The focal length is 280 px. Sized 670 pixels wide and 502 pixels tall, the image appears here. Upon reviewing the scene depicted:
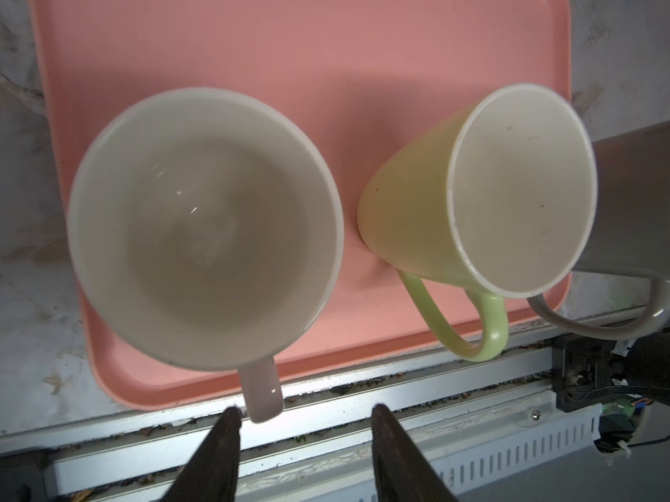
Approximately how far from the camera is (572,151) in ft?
0.475

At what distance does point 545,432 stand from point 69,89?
1.513 feet

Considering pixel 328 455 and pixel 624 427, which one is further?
pixel 624 427

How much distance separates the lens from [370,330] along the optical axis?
0.221 m

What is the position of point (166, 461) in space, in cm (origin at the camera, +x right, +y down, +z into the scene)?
(-11.2, 13.0, 17.0)

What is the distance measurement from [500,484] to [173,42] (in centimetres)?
42.7

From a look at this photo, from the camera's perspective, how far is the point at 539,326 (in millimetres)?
294

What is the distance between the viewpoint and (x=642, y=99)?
0.330 meters

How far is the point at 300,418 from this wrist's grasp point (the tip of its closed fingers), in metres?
0.130

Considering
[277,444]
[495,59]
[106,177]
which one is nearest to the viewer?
[106,177]

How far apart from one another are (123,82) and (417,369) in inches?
11.07

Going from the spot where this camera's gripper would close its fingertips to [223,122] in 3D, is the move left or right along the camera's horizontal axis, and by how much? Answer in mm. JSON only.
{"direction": "left", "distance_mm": 27}

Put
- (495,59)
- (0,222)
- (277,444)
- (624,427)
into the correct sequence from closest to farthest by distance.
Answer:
1. (0,222)
2. (277,444)
3. (495,59)
4. (624,427)

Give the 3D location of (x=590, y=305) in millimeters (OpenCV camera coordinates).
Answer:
(256, 52, 316)

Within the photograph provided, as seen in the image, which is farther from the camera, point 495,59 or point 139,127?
point 495,59

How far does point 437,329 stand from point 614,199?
0.359 feet

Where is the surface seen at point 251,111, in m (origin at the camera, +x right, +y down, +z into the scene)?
(-0.027, -0.041, 0.089)

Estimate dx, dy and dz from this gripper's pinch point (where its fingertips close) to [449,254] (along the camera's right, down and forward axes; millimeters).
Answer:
(58, -54, 32)

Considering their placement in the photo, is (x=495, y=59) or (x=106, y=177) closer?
(x=106, y=177)

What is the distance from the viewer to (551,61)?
0.277 meters

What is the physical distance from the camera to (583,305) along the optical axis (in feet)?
1.024

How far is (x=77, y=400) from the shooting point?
152 millimetres

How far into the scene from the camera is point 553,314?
0.219 metres

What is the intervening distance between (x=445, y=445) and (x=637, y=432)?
268mm

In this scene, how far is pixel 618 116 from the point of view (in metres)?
0.319

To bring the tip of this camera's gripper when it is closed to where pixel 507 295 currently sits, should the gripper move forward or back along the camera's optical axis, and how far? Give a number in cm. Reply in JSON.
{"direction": "forward", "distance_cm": 3.6}

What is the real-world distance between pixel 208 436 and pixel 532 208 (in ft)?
0.581
